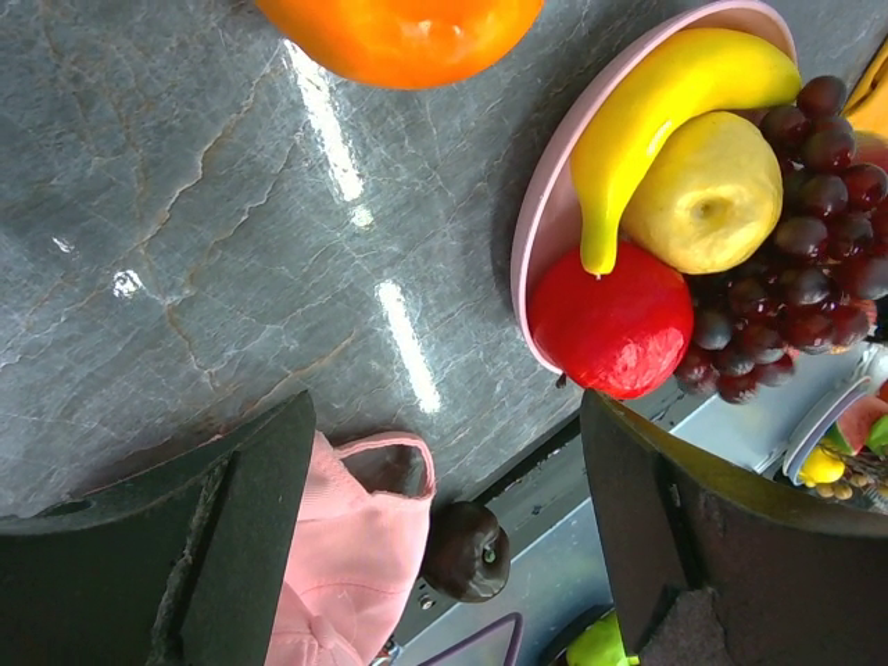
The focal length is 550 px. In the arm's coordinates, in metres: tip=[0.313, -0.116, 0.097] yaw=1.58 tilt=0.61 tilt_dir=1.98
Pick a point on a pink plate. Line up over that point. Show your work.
Pink plate: pixel (547, 232)
Going straight down, the gripper lands at: (319, 263)
Error right in the image ≈ 0.101 m
Error up in the image ≈ -0.008 m (as if seen from straight overhead; perspective puts the point's pixel above the landing spot)
Image right, in the arm's axes = (cos(yaw), sin(yaw)) = (cos(1.58), sin(1.58)) = (-0.009, 1.000)
Image up, in the arm's axes = (-sin(yaw), cos(yaw)) = (-1.000, -0.009)
Move = error right · image right + error up · image up = 0.101 · (-0.009, 1.000) + (-0.008) · (-1.000, -0.009) = (0.007, 0.101) m
New position = tip + move = (0.313, -0.116) + (0.007, 0.101) = (0.320, -0.015) m
Distance to move = √(0.007² + 0.101²) = 0.101 m
Lined up already (within 0.02 m)? 0.101 ≥ 0.02, so no
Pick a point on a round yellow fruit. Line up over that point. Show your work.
Round yellow fruit: pixel (704, 207)
Going straight down, the gripper lands at: (319, 263)
Error right in the image ≈ 0.154 m
Error up in the image ≈ 0.006 m
Image right, in the arm's axes = (cos(yaw), sin(yaw)) = (cos(1.58), sin(1.58)) = (-0.009, 1.000)
Image up, in the arm's axes = (-sin(yaw), cos(yaw)) = (-1.000, -0.009)
Move = error right · image right + error up · image up = 0.154 · (-0.009, 1.000) + 0.006 · (-1.000, -0.009) = (-0.007, 0.154) m
New position = tip + move = (0.313, -0.116) + (-0.007, 0.154) = (0.306, 0.038) m
Distance to move = √((-0.007)² + 0.154²) = 0.154 m
Lined up already (within 0.02 m)? 0.154 ≥ 0.02, so no
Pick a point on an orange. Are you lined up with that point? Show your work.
Orange: pixel (411, 45)
Going straight down, the gripper lands at: (319, 263)
Error right in the image ≈ 0.012 m
Error up in the image ≈ 0.082 m
Image right, in the arm's axes = (cos(yaw), sin(yaw)) = (cos(1.58), sin(1.58)) = (-0.009, 1.000)
Image up, in the arm's axes = (-sin(yaw), cos(yaw)) = (-1.000, -0.009)
Move = error right · image right + error up · image up = 0.012 · (-0.009, 1.000) + 0.082 · (-1.000, -0.009) = (-0.082, 0.011) m
New position = tip + move = (0.313, -0.116) + (-0.082, 0.011) = (0.231, -0.105) m
Distance to move = √((-0.082)² + 0.011²) = 0.083 m
Lined up (within 0.02 m)? 0.083 ≥ 0.02, so no
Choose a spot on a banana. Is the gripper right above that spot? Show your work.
Banana: pixel (704, 70)
Going straight down, the gripper lands at: (319, 263)
Error right in the image ≈ 0.157 m
Error up in the image ≈ 0.058 m
Image right, in the arm's axes = (cos(yaw), sin(yaw)) = (cos(1.58), sin(1.58)) = (-0.009, 1.000)
Image up, in the arm's axes = (-sin(yaw), cos(yaw)) = (-1.000, -0.009)
Move = error right · image right + error up · image up = 0.157 · (-0.009, 1.000) + 0.058 · (-1.000, -0.009) = (-0.059, 0.156) m
New position = tip + move = (0.313, -0.116) + (-0.059, 0.156) = (0.254, 0.040) m
Distance to move = √((-0.059)² + 0.156²) = 0.167 m
Lined up (within 0.02 m)? 0.167 ≥ 0.02, so no
